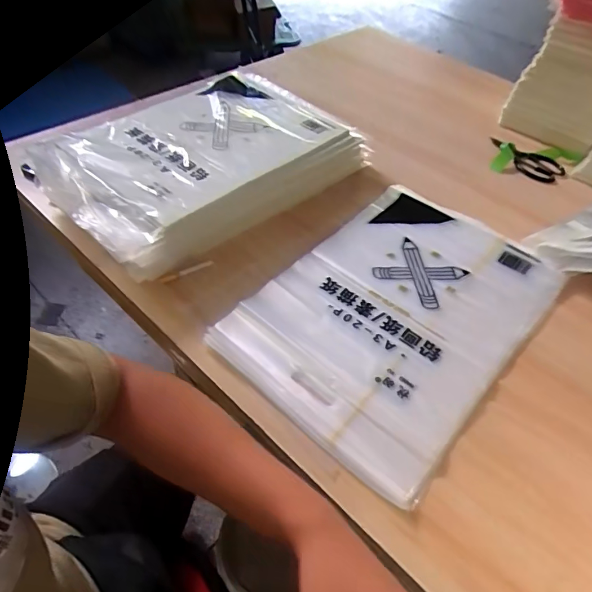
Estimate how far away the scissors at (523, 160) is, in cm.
95.1
